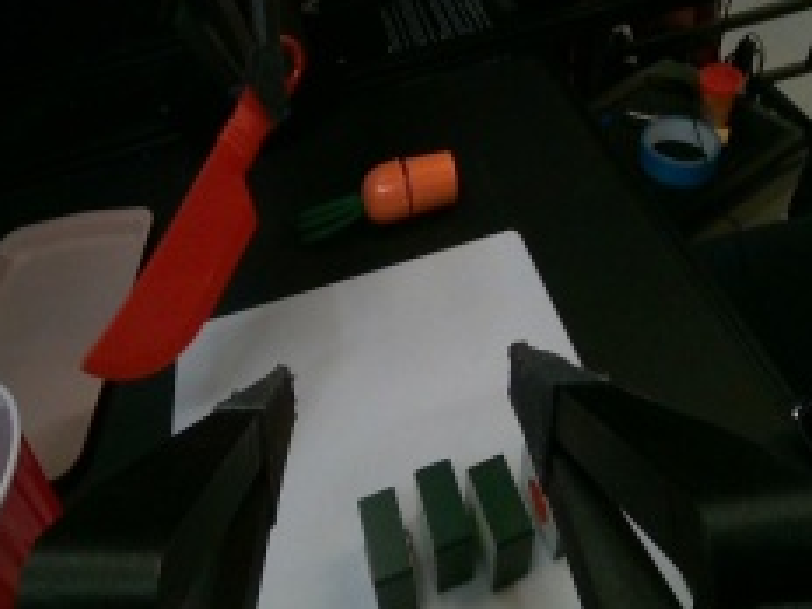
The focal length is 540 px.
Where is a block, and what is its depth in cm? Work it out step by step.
Position in the image: (449, 519)
Endpoints: (424, 528), (469, 519)
Size in the image = √((469 − 424)² + (528 − 519)²) = 46 px
Real size ≈ 2.1 cm
Distance = focal length × real size ÷ size in the image = 540 × 2.1 ÷ 46 = 24.7 cm
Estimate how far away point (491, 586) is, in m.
0.262
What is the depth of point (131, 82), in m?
0.619
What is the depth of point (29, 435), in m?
0.366
